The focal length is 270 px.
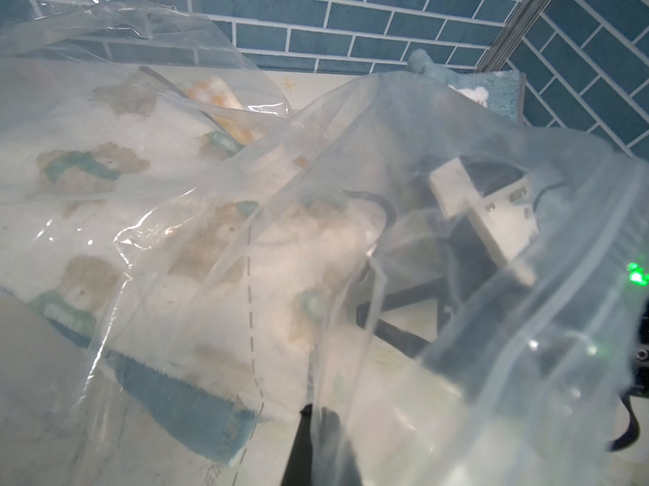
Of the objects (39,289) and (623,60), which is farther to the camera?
(623,60)

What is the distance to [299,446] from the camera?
0.07 m

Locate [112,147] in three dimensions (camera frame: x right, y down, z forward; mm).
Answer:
(-165, -69, 212)

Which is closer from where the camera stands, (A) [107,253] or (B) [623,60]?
(A) [107,253]

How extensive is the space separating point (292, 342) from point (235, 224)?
9.7 cm

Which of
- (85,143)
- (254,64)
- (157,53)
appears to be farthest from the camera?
(254,64)

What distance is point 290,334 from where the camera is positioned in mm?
203

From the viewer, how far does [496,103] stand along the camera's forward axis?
1.421ft

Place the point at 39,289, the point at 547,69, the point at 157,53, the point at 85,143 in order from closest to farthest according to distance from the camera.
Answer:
the point at 39,289
the point at 85,143
the point at 157,53
the point at 547,69

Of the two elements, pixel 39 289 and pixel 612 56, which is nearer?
pixel 39 289

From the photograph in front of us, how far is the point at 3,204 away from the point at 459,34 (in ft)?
2.34

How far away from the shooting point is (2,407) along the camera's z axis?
200 millimetres

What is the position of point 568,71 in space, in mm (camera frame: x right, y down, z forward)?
(462, -304, 532)

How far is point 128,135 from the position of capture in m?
0.22

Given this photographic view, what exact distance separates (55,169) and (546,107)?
0.78 meters

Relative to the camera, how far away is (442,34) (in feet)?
1.79

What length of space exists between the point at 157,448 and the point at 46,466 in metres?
0.07

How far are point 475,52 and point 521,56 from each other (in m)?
0.09

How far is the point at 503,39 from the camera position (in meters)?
0.59

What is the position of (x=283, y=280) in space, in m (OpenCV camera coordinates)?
(-0.032, 0.028, 0.211)

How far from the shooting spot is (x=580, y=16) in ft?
1.64

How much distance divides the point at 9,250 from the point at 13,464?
0.493 ft

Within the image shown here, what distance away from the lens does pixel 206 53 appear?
16.79 inches
